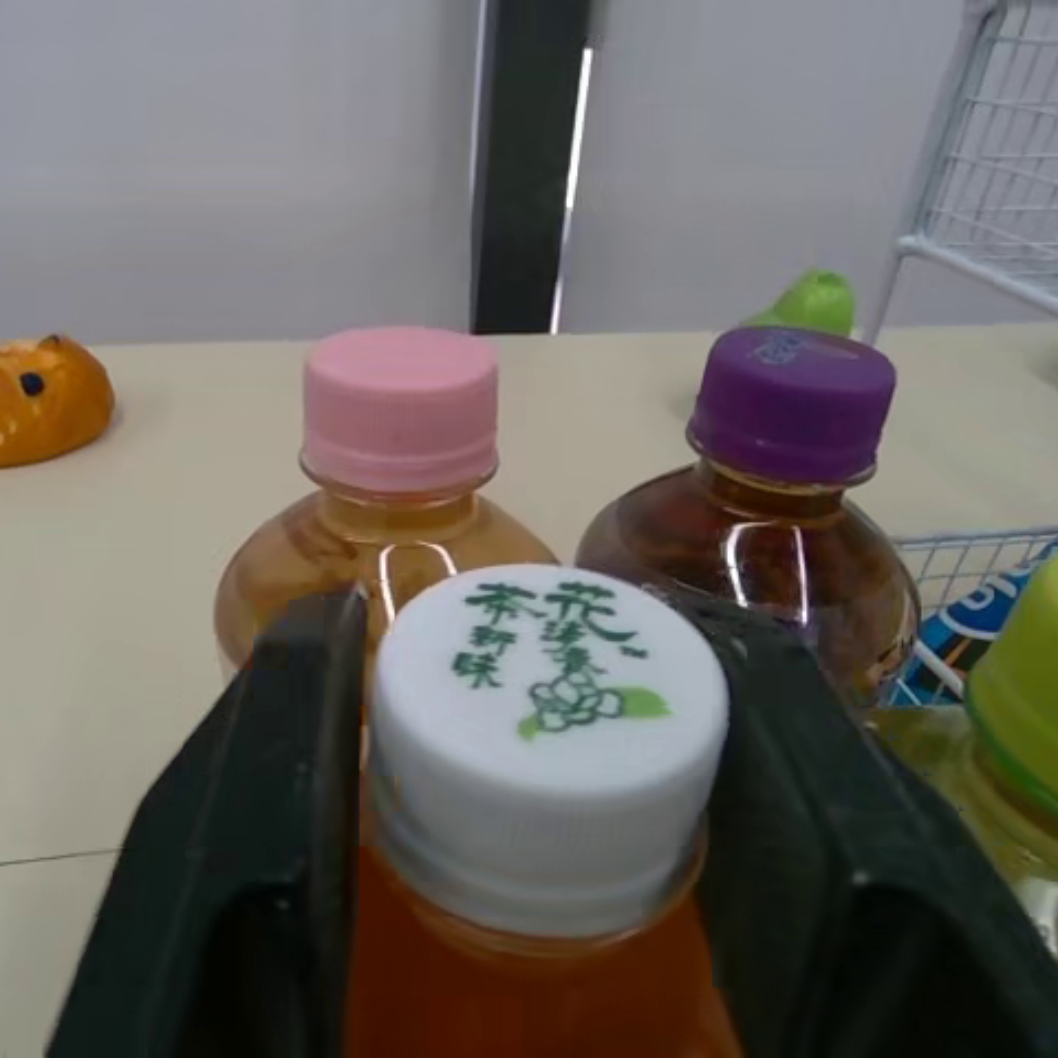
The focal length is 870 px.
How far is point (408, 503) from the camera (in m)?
0.123
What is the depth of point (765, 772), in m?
0.068
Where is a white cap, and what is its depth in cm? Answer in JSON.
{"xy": [549, 706], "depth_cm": 7.0}
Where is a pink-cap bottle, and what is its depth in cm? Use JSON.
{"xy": [397, 397], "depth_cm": 11.7}
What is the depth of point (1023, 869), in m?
0.087
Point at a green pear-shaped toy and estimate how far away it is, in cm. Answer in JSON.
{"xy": [818, 303], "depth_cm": 44.1}
